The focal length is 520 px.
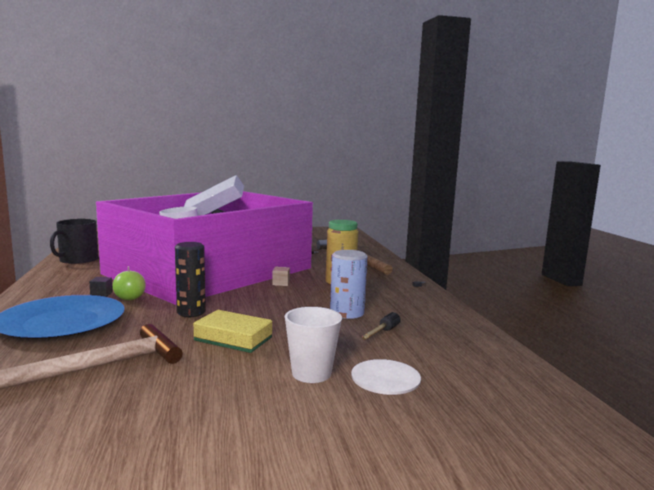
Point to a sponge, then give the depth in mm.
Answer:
(233, 331), 823 mm

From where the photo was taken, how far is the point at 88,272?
1215mm

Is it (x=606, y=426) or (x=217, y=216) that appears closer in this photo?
(x=606, y=426)

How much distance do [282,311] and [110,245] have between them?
442 mm

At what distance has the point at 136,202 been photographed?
48.57 inches

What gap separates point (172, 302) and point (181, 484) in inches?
21.65

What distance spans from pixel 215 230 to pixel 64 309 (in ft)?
1.032

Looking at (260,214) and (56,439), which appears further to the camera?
(260,214)

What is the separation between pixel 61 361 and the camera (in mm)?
717

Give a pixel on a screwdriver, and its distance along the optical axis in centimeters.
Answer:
[385, 324], 91.7 centimeters

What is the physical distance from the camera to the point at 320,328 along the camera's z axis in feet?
2.301

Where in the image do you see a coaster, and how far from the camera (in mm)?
(386, 376), 748 mm

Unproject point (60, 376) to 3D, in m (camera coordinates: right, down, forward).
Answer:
(-0.371, 0.184, 0.721)

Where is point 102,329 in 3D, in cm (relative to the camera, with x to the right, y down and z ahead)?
(-38.5, 14.5, 88.8)

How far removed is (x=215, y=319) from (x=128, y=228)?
36.3cm

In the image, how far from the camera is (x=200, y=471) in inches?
21.11

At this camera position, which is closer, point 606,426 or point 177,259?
point 606,426

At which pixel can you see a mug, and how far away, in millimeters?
(75, 241), 1271 millimeters

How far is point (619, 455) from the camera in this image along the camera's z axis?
590 millimetres

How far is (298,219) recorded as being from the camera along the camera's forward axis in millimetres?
1255

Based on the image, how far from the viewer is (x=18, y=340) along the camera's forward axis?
83.4cm
